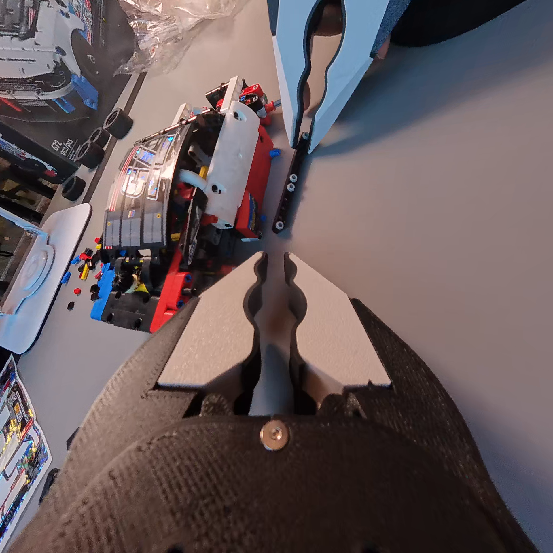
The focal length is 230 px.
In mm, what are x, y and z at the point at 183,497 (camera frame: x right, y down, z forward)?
(-17, 40, 42)

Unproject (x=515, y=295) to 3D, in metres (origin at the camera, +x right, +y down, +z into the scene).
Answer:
(0.107, 0.008, 0.105)

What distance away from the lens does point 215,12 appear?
1.088 feet

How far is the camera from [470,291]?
11.2cm

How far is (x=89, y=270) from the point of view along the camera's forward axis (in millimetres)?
295

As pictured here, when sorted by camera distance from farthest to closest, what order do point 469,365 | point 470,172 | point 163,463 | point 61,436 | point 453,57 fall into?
point 61,436
point 453,57
point 470,172
point 469,365
point 163,463

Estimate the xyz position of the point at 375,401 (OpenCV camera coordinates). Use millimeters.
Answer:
(26, 32, 60)

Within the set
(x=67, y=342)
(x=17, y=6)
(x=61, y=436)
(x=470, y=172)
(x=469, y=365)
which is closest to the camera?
(x=469, y=365)

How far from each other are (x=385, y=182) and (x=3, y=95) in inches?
22.50

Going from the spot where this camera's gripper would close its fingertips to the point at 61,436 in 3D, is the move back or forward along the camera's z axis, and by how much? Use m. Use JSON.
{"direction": "forward", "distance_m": 0.061}

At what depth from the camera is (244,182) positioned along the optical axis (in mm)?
172

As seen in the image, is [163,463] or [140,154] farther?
[140,154]

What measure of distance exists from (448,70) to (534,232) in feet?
0.417

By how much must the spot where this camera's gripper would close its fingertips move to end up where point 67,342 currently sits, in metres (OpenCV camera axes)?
(-0.236, 0.089, 0.109)

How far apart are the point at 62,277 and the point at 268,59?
1.248 feet

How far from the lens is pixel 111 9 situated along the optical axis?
0.436 m

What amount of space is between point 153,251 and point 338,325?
120mm

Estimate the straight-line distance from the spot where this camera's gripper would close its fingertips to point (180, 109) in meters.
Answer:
0.179

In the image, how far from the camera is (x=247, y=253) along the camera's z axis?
0.606 feet

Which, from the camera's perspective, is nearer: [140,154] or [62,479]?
[62,479]

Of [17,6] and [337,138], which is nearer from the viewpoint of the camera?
[337,138]

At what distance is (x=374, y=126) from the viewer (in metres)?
0.169

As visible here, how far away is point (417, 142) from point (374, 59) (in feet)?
0.327

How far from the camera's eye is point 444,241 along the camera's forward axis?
0.124 metres

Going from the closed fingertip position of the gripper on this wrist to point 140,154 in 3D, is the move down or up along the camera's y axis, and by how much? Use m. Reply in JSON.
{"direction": "up", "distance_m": 0.073}

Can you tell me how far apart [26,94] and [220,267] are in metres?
0.503

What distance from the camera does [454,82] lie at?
5.95 inches
